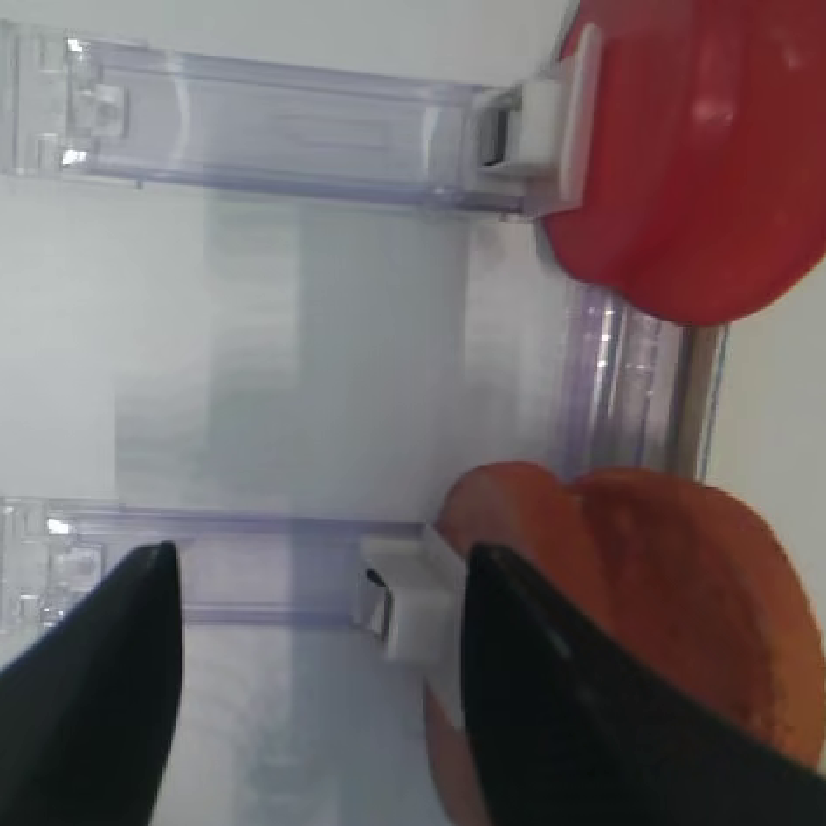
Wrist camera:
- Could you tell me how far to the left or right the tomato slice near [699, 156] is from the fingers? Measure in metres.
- Right 0.08 metres.
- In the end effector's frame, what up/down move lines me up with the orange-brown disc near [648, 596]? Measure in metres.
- Down 0.05 metres.
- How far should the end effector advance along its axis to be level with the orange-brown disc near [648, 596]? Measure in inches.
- 3 inches.
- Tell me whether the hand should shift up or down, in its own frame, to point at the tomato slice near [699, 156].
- Up.
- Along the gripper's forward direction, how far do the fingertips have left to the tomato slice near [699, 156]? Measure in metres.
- 0.09 metres.
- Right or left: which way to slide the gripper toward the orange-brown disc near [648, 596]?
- Right.
